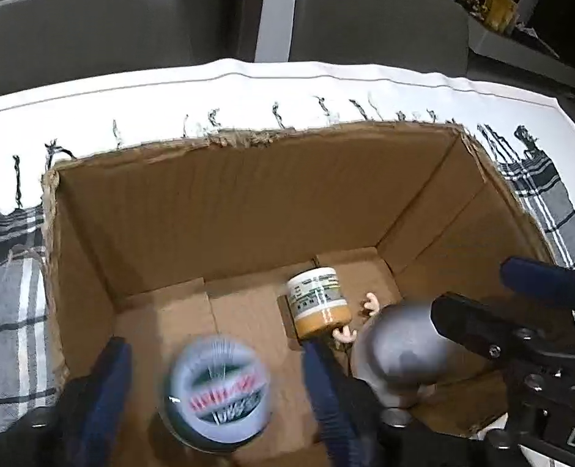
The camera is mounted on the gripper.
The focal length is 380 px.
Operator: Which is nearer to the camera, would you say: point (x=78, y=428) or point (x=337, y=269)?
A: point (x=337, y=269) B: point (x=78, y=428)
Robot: B
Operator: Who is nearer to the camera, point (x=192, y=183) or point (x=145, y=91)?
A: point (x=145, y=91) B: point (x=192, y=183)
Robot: B
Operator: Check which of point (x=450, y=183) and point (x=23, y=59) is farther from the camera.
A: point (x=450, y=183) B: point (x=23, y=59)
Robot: B
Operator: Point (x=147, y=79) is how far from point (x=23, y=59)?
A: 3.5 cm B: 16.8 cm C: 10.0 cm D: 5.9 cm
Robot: B
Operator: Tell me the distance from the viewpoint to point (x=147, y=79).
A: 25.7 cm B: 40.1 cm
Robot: B
